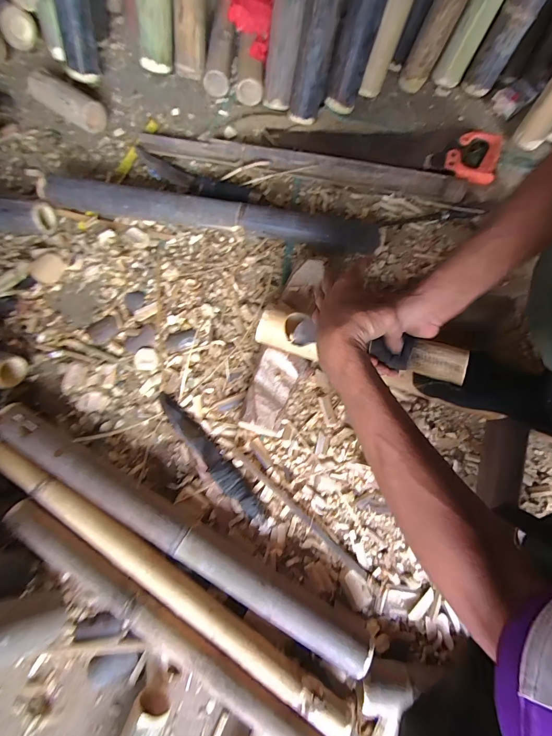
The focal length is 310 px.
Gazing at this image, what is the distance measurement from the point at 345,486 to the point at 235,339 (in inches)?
12.75

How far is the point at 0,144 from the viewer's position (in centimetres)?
65.4

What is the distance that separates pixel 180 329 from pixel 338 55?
2.119 ft

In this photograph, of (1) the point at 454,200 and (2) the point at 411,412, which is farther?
(1) the point at 454,200

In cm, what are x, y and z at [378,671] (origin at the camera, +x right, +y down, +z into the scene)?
(14.2, 42.0, 43.3)

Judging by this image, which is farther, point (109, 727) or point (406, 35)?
point (406, 35)

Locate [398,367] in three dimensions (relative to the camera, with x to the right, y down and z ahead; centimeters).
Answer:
(16.1, 0.0, 41.1)

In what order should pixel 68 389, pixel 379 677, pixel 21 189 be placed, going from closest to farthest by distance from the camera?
pixel 379 677
pixel 68 389
pixel 21 189

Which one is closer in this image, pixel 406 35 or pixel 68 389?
pixel 68 389

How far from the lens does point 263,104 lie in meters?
0.693

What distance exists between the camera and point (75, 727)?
44.3 cm

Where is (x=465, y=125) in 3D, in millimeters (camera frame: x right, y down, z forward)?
(442, -566, 728)

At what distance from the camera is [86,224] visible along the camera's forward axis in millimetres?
626

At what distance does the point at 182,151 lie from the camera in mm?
660

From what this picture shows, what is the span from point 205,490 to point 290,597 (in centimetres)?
19.9

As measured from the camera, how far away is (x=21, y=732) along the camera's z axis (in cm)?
44.1

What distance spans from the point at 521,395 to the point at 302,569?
0.415 m

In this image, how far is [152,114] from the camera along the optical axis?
68.4 centimetres

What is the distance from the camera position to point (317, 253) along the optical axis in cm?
63.1

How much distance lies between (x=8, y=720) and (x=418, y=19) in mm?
1427

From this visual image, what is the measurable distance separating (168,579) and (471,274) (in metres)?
0.573

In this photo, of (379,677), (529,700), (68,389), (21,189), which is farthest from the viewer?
(21,189)

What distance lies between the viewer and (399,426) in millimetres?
275
